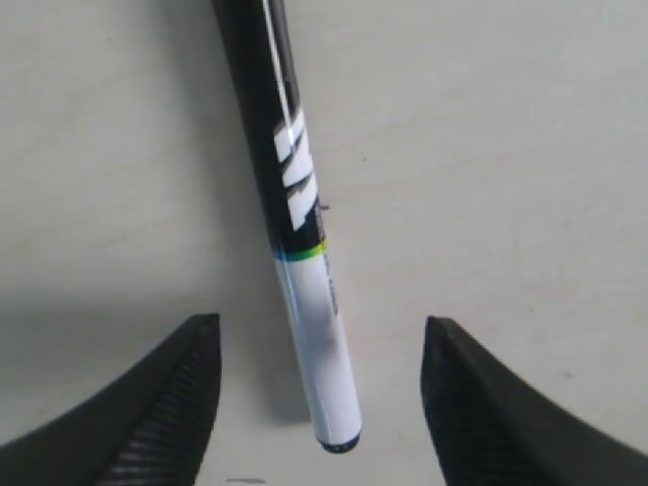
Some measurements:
Prompt: How far is the marker near <305, 254> from where the picture was taken? Give it in mm. Just the number.
Response: 130

Prompt: Guess how far the surface at <171, 74> is from the lens. Give it in mm. Just the number.
Response: 121

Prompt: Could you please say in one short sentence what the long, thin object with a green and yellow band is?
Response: It is a marker or pen.

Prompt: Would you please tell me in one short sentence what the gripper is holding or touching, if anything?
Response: The gripper does not appear to be holding or touching anything.

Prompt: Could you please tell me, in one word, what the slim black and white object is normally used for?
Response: Writing

